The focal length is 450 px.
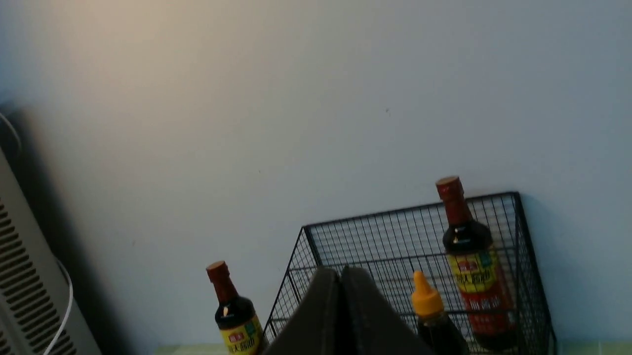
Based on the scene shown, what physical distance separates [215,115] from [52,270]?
522 mm

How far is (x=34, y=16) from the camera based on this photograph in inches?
32.16

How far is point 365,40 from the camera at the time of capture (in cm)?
59.1

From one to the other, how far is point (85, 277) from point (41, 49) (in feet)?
1.65

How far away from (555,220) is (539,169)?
2.79 inches

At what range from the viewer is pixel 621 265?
56.1 centimetres

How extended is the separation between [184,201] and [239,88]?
0.837ft

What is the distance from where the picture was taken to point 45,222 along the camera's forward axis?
1.01 metres

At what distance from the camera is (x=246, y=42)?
2.170 feet

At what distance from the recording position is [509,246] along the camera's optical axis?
592mm

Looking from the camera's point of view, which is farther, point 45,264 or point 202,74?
point 45,264

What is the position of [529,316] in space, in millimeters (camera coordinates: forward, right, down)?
(551, 262, 166)

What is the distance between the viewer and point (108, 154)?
85.9 centimetres

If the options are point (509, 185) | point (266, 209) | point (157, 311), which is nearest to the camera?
point (509, 185)

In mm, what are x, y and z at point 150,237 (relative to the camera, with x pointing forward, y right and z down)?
(894, -329, 110)

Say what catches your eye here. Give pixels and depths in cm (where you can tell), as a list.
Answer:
- rack (410,237): 66.7 cm
- white cable (71,293)

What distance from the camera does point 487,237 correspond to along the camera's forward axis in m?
0.52
